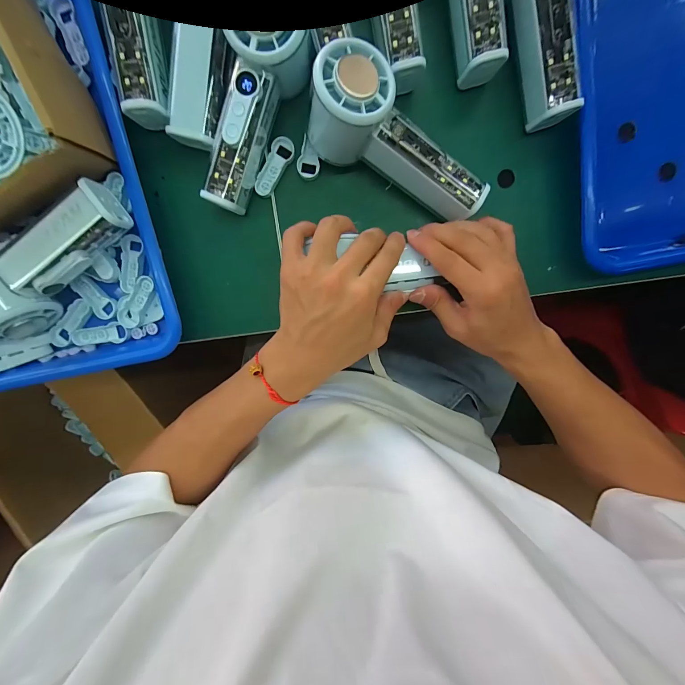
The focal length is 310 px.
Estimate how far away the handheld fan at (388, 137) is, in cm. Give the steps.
Endpoints: (326, 44), (466, 219)
Real span ≈ 17.4 cm
Span in the image = √((466 − 326)² + (219 − 44)²) = 224 px
Distance = focal length × real span / span in the image = 310 × 17.4 / 224 = 24.1 cm
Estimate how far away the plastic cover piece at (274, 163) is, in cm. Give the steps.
Endpoints: (288, 137), (261, 197)
Real span ≈ 5.7 cm
Span in the image = √((288 − 261)² + (197 − 137)²) = 66 px
Distance = focal length × real span / span in the image = 310 × 5.7 / 66 = 26.8 cm
